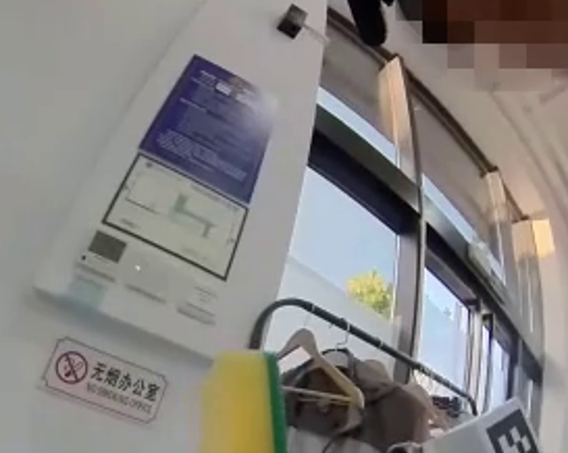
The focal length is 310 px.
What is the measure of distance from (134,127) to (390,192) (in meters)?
1.501

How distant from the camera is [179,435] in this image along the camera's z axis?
1.778ft

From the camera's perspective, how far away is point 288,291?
1.346 metres

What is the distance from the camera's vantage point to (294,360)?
78.6cm

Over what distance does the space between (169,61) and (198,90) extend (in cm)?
14.4

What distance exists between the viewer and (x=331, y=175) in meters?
1.873

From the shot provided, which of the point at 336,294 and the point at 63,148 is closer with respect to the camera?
the point at 63,148

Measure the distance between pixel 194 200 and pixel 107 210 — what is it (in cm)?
21.8

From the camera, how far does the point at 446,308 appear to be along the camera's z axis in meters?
2.131

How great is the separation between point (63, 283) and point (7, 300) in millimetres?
134

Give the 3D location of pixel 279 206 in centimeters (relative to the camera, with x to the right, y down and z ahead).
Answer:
(-1.1, -5.6, 94.8)

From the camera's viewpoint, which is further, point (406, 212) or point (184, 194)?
point (406, 212)

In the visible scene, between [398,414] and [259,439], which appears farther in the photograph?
[398,414]

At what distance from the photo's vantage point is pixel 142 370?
1.842ft

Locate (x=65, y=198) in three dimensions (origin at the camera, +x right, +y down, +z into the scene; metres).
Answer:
(-0.480, -0.098, 0.625)

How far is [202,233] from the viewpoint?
29.66 inches

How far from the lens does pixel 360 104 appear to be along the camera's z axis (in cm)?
258.9

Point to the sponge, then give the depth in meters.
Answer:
(242,433), 0.124 meters
